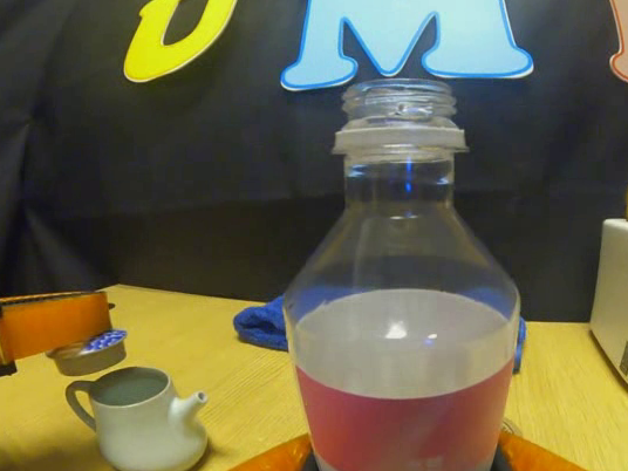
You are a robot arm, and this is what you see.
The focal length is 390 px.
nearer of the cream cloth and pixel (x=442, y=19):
no cream cloth in view
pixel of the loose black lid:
not in the image
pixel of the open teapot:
(x=142, y=420)
